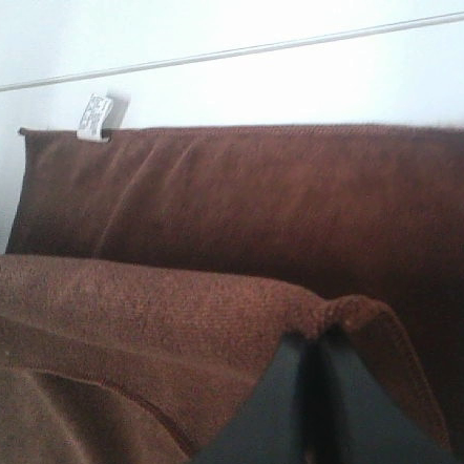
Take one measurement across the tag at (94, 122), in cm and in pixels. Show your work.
Physical size ≈ 2.9 cm
Edge pixels: (92, 141), (98, 94)
Size in the image = √((98 − 92)² + (141 − 94)²) = 47 px
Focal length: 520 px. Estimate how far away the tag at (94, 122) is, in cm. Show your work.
Depth = focal length × physical size ÷ size in the image = 520 × 2.9 ÷ 47 = 32.1 cm
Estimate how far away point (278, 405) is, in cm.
8.5
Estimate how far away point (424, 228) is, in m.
0.213
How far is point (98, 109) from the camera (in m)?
0.326
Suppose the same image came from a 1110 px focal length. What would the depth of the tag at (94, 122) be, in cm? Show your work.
Depth = focal length × physical size ÷ size in the image = 1110 × 2.9 ÷ 47 = 68.5 cm
